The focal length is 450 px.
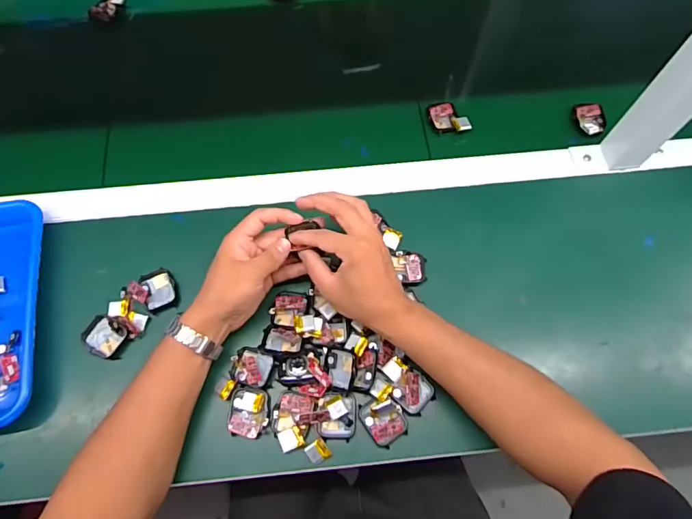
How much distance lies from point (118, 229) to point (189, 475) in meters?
0.286

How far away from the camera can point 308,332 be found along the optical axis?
0.468 metres

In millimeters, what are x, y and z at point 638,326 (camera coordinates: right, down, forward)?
(310, 71, 481)

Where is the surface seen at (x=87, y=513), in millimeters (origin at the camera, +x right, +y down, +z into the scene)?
(-211, 207, 370)

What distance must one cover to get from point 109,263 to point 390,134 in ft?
1.237

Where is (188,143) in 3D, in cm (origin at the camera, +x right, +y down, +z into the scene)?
(-20.2, -14.8, 58.1)

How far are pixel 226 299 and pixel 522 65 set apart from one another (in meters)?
0.964

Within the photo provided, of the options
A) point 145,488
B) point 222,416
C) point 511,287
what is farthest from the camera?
point 511,287

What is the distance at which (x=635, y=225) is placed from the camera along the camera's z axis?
0.524 meters

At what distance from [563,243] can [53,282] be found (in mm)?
562

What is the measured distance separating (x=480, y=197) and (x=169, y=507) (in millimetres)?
678

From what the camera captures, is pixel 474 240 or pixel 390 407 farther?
pixel 474 240

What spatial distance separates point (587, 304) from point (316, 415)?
31.4 cm

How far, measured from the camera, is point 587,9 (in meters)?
0.900

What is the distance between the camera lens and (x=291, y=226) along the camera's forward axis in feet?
1.481

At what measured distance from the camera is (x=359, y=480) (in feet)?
2.269

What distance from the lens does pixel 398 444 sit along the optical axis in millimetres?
444

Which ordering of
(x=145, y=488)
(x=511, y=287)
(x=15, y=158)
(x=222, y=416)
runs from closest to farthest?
(x=145, y=488)
(x=222, y=416)
(x=511, y=287)
(x=15, y=158)

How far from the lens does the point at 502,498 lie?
1043 millimetres

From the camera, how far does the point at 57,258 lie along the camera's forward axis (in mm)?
496

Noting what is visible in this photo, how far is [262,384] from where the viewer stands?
456 mm

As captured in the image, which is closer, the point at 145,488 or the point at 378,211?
the point at 145,488

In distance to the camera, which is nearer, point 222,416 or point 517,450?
point 517,450
